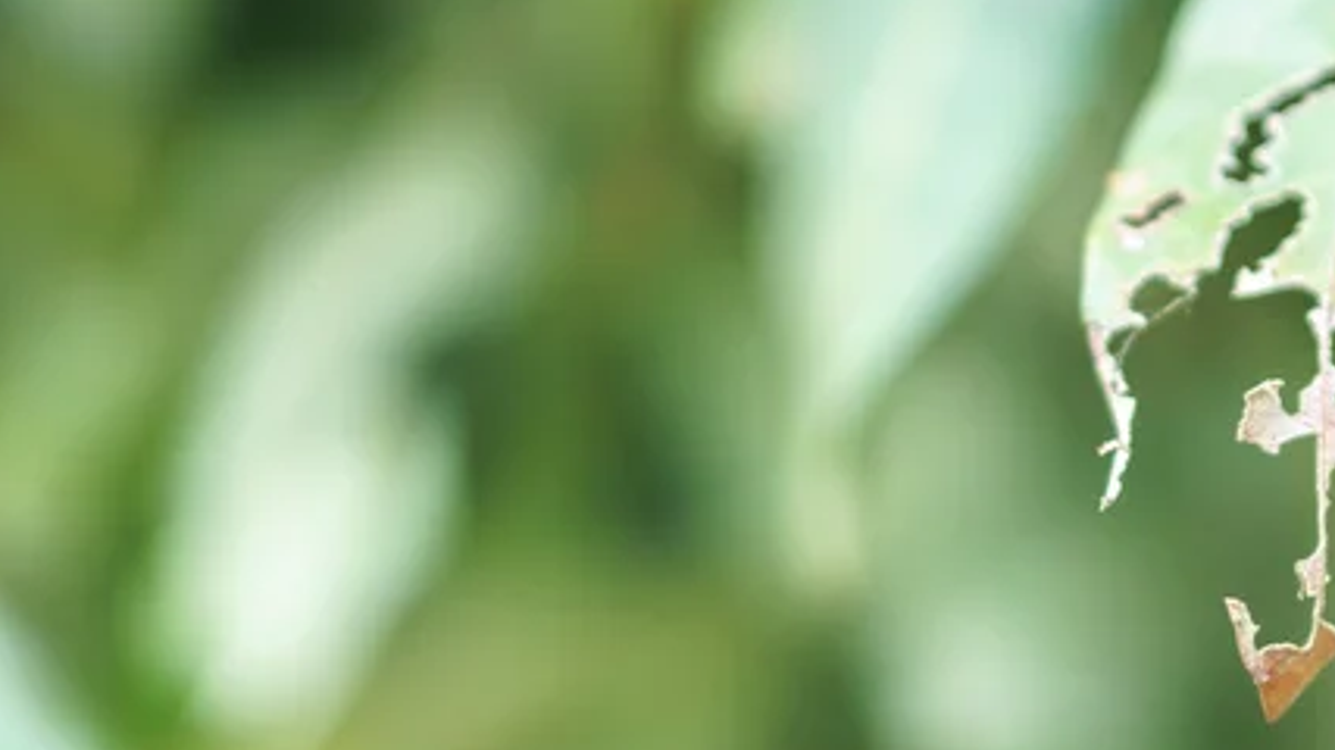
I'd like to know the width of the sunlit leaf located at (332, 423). To grasp the sunlit leaf located at (332, 423), the gripper must open about 4.5 cm.
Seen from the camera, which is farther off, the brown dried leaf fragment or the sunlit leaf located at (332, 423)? Out of the brown dried leaf fragment and the sunlit leaf located at (332, 423), the one further from the camera is the sunlit leaf.
